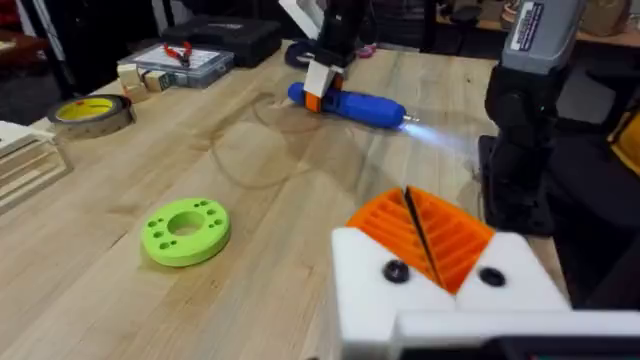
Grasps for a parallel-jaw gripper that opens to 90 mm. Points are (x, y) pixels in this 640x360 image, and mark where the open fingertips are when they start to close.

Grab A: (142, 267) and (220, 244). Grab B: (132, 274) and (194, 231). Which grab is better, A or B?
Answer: B

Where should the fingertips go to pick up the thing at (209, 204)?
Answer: [[173, 286], [191, 228]]

